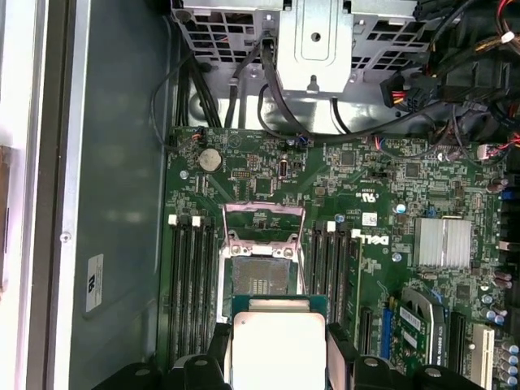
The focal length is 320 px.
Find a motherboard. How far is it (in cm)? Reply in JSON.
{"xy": [351, 223], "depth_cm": 28.7}
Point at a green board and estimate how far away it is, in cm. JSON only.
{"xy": [347, 182], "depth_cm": 28.8}
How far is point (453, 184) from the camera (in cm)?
28.6
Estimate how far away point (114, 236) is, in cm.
20.1
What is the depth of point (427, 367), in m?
0.10
